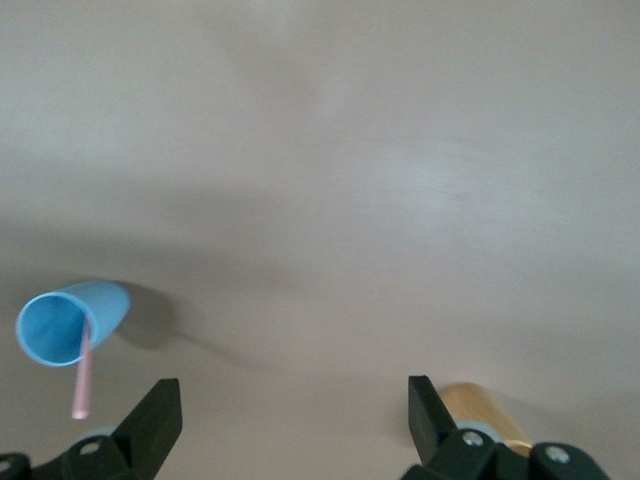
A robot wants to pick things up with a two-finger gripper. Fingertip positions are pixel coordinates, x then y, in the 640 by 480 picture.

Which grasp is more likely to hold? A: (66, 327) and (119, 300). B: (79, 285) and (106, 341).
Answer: A

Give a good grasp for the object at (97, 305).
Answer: [[57, 332], [112, 400]]

